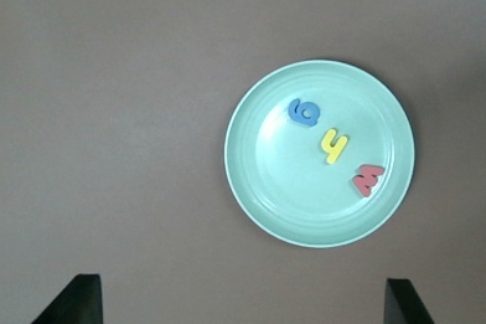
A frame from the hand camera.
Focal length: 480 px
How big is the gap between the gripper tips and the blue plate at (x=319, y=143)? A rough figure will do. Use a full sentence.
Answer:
The separation between the fingertips and the blue plate at (x=319, y=143) measures 14 inches.
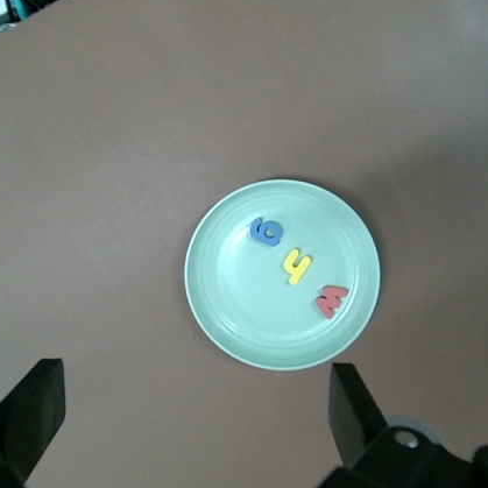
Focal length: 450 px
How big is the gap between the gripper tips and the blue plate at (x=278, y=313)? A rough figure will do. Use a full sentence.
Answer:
The separation between the fingertips and the blue plate at (x=278, y=313) measures 13 inches.
